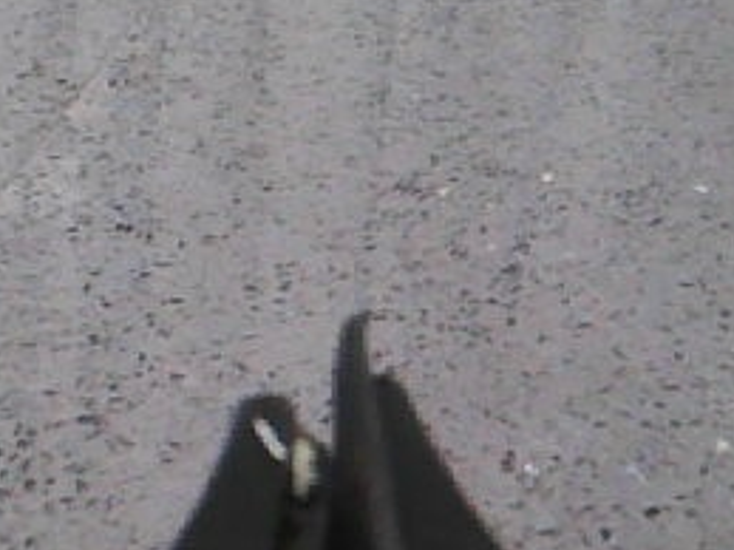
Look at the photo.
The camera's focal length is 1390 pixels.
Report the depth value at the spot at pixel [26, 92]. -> 330 millimetres
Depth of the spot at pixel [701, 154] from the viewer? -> 332 millimetres
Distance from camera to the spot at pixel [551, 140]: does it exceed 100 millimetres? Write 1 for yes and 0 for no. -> 1
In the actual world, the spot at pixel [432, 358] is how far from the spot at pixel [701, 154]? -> 109 millimetres
